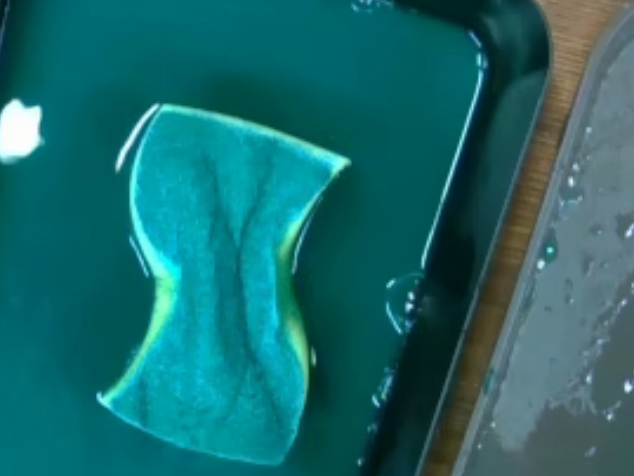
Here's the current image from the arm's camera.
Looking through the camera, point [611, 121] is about 0.29 meters away.
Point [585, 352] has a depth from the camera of 0.30 meters.
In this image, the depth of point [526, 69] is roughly 0.26 meters.
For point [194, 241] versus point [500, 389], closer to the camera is point [194, 241].
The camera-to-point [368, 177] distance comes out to 0.28 meters.
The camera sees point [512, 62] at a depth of 0.27 meters.
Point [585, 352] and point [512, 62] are 0.11 meters apart.
